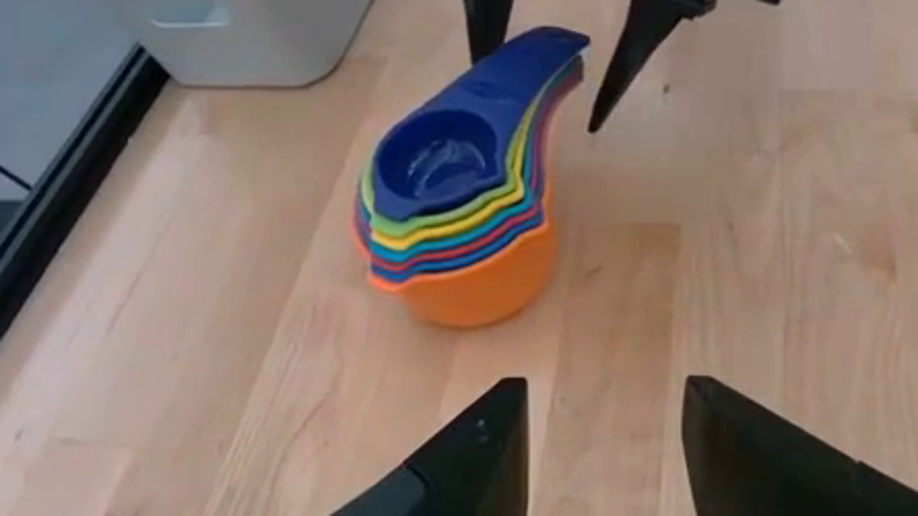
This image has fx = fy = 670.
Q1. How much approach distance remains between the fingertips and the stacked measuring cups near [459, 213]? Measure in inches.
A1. approx. 6.1 inches

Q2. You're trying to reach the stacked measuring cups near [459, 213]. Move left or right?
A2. left

